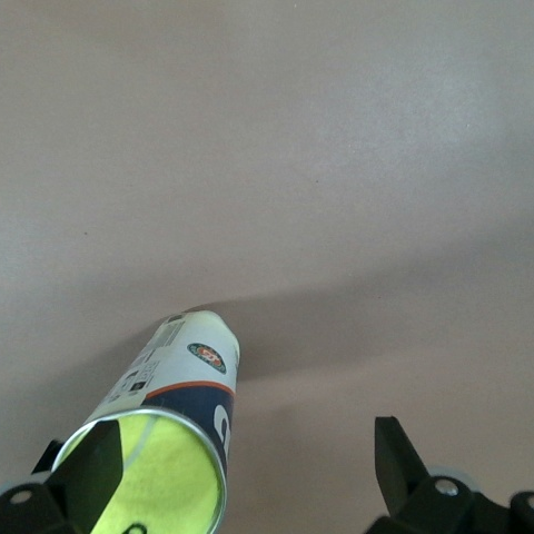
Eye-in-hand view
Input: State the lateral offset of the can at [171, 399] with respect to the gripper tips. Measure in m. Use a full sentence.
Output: Measured sideways from the fingers, the position of the can at [171, 399] is 0.036 m left.
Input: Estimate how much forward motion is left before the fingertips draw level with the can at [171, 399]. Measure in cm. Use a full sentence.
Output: Moving straight along its axis, the tool tip reaches the level of the can at [171, 399] after 2.8 cm.
